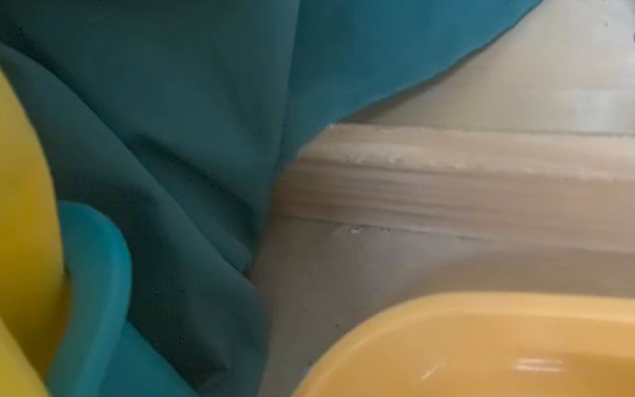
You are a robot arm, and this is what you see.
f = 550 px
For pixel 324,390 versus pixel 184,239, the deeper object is pixel 184,239.
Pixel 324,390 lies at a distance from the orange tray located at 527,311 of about 0.058 m.
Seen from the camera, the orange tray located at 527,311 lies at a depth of 0.132 m.
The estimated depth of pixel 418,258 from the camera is 0.226 m.
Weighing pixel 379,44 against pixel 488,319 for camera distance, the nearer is pixel 488,319.
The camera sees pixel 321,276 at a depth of 0.246 m.
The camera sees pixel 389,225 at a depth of 0.237 m.
